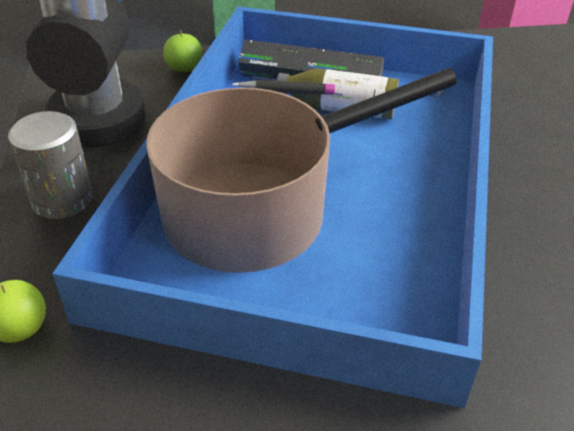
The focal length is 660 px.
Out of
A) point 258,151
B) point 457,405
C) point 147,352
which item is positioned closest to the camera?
point 457,405

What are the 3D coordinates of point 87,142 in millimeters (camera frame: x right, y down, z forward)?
(-271, -99, 895)

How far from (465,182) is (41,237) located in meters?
0.53

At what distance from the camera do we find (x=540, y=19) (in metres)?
2.10

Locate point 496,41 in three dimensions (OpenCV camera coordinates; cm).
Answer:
(36.2, -30.0, 114.0)

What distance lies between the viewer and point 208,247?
0.71 m

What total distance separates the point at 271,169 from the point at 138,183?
18.1cm

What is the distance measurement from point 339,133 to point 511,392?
1.437 feet

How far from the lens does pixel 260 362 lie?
643 mm

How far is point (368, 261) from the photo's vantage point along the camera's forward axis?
0.74 m

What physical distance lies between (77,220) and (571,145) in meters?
0.67

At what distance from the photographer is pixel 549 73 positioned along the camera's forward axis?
1.06 metres

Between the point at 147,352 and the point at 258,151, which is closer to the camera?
the point at 147,352

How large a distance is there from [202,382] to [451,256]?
315mm

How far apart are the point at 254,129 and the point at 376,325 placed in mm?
301

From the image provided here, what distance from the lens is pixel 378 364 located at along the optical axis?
23.59 inches

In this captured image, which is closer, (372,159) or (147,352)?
(147,352)

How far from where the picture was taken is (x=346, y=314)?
68.8cm

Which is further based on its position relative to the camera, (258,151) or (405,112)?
(405,112)

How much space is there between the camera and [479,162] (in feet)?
2.50

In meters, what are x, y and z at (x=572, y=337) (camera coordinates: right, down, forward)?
(0.291, 0.124, 0.672)

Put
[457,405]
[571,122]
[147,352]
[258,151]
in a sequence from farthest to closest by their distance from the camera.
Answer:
[571,122]
[258,151]
[147,352]
[457,405]

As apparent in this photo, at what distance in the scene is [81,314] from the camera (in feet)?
2.18
